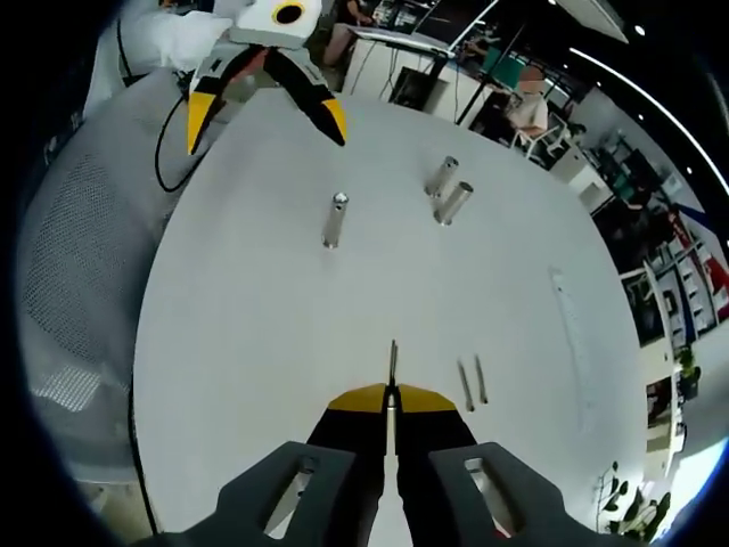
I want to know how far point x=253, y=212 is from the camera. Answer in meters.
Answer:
0.232m
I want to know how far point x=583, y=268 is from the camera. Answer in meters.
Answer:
0.429m
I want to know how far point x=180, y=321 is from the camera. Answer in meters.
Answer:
0.160m
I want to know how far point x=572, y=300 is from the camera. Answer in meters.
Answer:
0.348m
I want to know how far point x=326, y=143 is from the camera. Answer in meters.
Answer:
0.323m
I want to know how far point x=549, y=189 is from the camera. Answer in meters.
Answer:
0.566m
